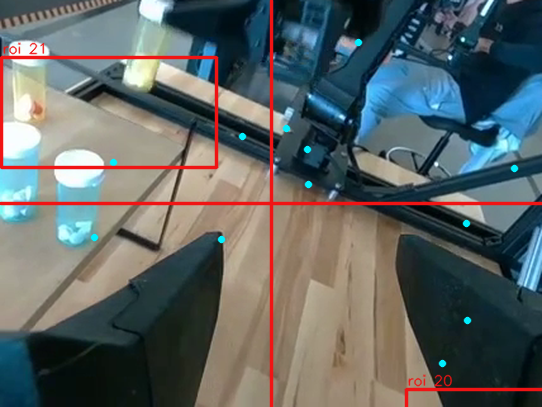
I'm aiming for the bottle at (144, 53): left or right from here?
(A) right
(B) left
(B) left
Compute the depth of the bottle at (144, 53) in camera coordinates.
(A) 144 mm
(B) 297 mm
(B) 297 mm
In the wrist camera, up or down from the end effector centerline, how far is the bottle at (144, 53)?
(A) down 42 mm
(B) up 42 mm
(B) up 42 mm
